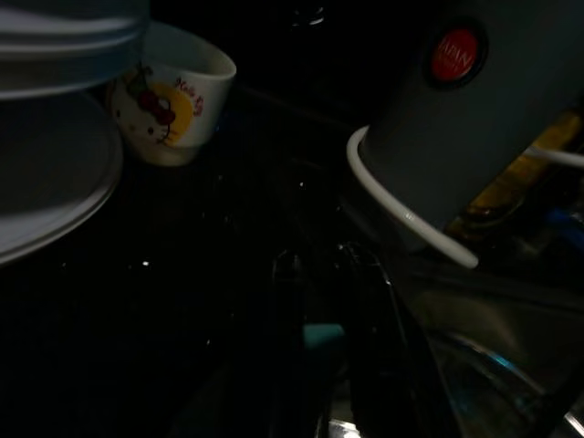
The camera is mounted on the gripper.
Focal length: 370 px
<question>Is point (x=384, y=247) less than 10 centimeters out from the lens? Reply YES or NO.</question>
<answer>NO</answer>
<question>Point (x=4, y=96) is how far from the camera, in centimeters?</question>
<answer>Its depth is about 12.8 centimeters.</answer>
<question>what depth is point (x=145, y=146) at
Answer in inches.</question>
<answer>The camera is 10.7 inches from point (x=145, y=146).</answer>
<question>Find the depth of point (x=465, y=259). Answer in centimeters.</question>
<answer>29.5 centimeters or so.</answer>
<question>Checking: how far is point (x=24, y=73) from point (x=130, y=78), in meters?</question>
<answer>0.122 meters or so.</answer>
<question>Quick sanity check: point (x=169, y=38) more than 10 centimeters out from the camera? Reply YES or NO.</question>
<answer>YES</answer>
